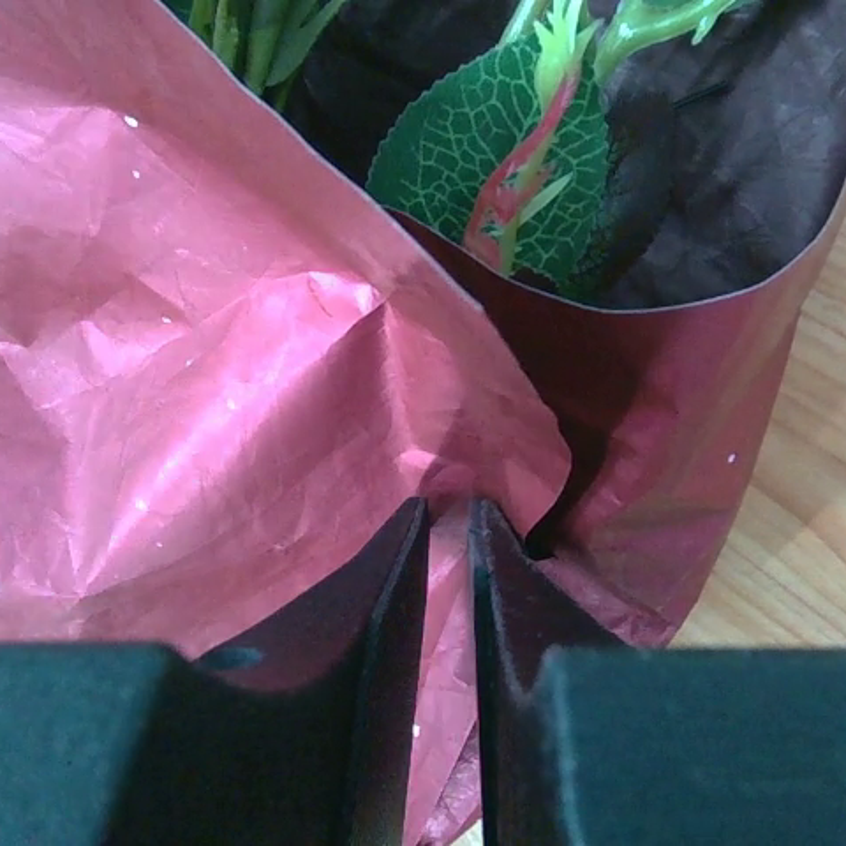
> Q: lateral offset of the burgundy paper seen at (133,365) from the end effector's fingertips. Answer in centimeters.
6.3 cm left
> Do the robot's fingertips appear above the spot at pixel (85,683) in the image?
yes
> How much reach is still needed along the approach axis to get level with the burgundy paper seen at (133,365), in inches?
0.9 in
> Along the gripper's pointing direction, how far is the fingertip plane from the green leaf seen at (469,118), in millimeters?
35 mm
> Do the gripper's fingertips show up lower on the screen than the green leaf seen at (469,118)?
yes
